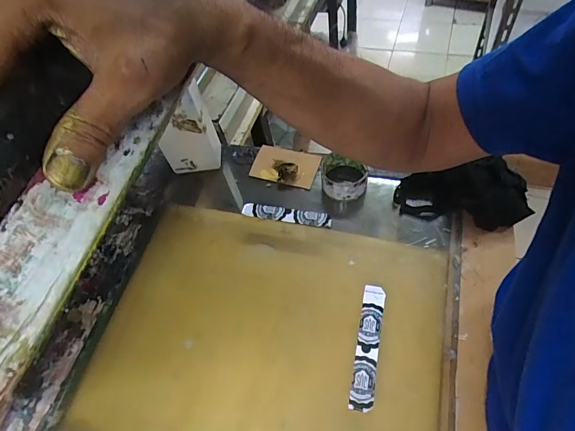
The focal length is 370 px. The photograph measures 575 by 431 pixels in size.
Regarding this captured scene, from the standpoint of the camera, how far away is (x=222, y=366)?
1.793ft

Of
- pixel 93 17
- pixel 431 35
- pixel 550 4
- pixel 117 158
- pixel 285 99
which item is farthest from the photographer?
pixel 431 35

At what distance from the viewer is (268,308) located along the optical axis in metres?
0.593

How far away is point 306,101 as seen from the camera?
0.263 m

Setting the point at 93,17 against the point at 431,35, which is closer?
the point at 93,17

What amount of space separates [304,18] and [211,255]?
767mm

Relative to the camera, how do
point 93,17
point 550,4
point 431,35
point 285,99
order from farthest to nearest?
point 431,35, point 550,4, point 285,99, point 93,17

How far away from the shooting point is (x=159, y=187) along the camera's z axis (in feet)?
2.309

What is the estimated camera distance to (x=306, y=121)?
0.916 ft

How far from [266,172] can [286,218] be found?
10.8cm

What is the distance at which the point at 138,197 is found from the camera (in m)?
0.697

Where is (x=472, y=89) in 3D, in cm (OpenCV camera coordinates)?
(14.8, -10.0, 29.3)

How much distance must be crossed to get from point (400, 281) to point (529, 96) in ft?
1.244

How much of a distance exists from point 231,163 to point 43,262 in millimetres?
568

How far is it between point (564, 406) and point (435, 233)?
363 mm

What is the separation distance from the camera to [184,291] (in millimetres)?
614

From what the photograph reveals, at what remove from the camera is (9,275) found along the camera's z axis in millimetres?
152

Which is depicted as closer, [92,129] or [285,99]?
[92,129]

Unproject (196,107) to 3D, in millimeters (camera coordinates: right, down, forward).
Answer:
(-147, -176, 597)

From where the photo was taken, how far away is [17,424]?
51.1 centimetres

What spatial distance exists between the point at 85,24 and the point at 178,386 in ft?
1.633

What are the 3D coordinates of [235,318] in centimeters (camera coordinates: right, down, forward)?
(-8.3, 16.5, 58.7)

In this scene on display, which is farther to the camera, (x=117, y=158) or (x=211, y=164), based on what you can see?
(x=211, y=164)
